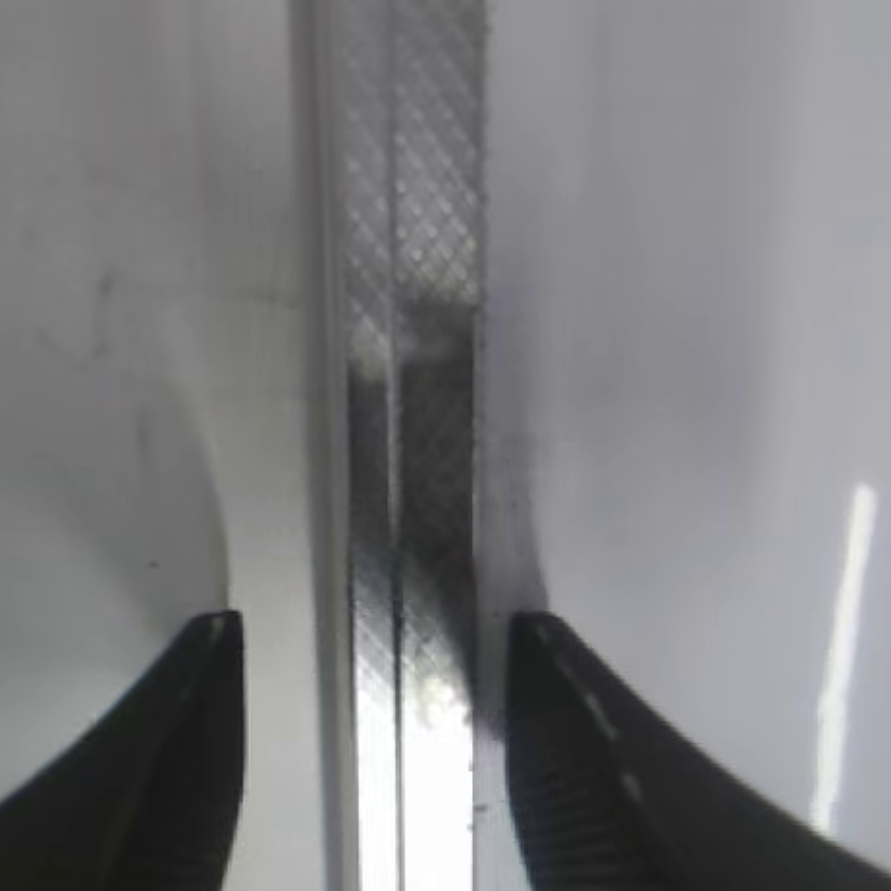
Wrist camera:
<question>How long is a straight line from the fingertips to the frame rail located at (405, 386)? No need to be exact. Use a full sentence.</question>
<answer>The gap between the jaw tips and the frame rail located at (405, 386) is about 4 cm.</answer>
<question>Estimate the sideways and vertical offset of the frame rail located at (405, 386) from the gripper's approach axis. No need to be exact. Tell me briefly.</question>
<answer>You'd move 1 cm right and 4 cm up.</answer>
